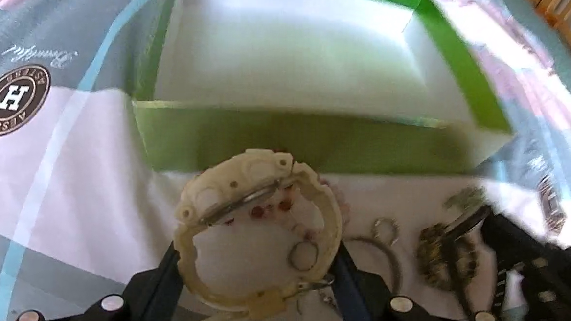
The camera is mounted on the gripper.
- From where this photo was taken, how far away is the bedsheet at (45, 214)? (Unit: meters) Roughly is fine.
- 0.16 m.
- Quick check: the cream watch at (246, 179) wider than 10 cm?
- No.
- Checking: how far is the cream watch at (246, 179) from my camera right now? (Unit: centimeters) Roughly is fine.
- 10 cm.
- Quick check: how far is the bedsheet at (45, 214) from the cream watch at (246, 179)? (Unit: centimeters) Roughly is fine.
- 15 cm.
